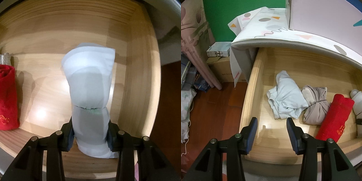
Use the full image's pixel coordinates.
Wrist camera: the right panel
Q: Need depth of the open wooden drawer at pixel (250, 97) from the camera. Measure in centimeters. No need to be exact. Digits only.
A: 14
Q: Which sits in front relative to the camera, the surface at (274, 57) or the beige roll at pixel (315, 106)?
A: beige roll at pixel (315, 106)
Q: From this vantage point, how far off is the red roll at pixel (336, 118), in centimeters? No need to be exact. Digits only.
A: 13
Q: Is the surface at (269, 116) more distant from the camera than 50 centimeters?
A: no
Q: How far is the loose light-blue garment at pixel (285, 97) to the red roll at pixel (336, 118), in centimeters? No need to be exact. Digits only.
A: 12
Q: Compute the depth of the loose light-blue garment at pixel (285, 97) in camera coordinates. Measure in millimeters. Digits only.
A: 180
